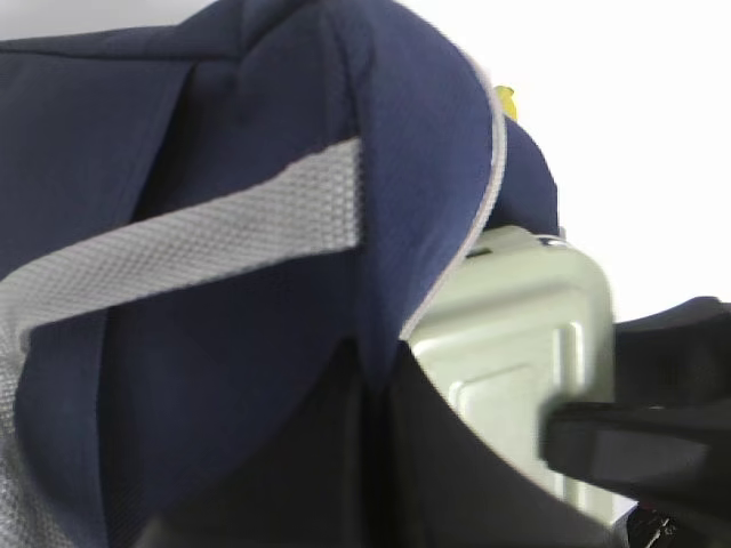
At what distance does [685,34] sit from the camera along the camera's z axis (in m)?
0.630

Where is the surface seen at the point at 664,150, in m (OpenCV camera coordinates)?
(0.323, -0.113, 0.612)

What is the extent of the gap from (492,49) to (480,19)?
0.082ft

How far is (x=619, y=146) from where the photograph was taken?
0.561m

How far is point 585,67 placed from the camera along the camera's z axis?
52.5 cm

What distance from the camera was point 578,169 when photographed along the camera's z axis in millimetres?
523

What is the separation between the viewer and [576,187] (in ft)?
1.714

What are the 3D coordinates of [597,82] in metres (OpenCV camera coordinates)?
(0.220, -0.163, 0.536)

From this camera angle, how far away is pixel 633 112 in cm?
57.4

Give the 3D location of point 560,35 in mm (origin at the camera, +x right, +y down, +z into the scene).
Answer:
(173, -194, 502)

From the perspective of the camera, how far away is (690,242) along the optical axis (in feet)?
2.135

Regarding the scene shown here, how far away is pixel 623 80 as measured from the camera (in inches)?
22.12

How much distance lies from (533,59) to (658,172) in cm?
22.5

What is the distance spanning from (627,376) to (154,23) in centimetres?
28.5

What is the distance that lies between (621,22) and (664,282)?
0.908 ft

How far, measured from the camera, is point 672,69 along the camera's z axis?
0.615 metres

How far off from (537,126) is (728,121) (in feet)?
1.206

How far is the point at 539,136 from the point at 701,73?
1.008 feet
